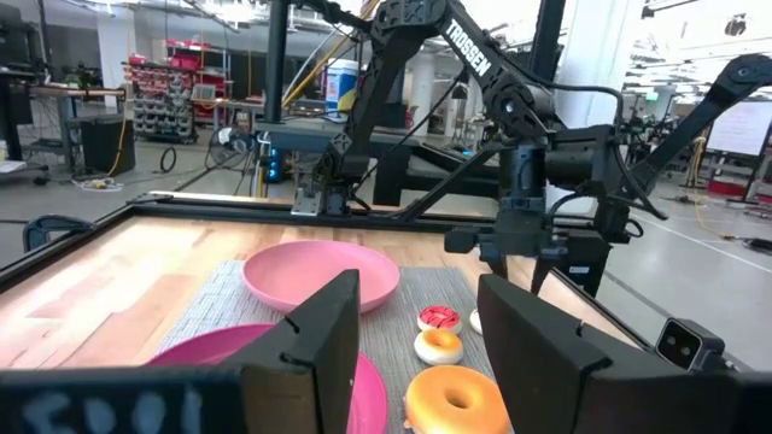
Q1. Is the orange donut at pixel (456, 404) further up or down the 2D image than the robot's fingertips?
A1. In the 2D image, the orange donut at pixel (456, 404) appears further down.

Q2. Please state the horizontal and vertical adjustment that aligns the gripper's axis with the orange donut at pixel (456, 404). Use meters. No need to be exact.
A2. To line the gripper up with the orange donut at pixel (456, 404) in its own frame, it should move 0.04 m right and 0.18 m down.

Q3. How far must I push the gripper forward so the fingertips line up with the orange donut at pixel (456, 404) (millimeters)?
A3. 142 mm or so.

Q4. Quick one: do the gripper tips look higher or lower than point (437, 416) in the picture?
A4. In the picture, the gripper tips appear higher than point (437, 416).

